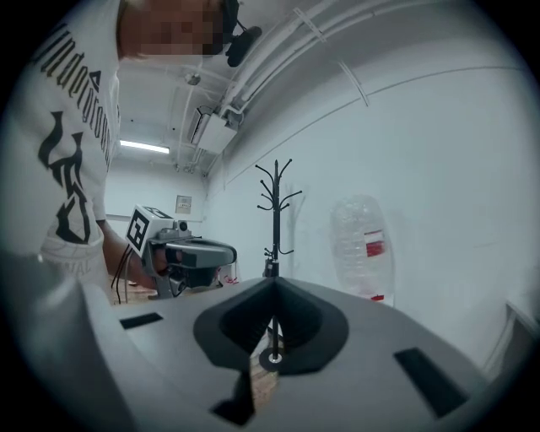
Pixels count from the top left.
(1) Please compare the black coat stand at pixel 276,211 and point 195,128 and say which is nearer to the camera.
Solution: the black coat stand at pixel 276,211
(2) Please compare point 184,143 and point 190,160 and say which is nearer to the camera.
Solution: point 184,143
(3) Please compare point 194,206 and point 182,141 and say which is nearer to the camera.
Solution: point 182,141
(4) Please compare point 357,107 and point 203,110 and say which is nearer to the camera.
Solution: point 357,107
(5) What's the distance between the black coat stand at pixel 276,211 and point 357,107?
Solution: about 1.03 metres
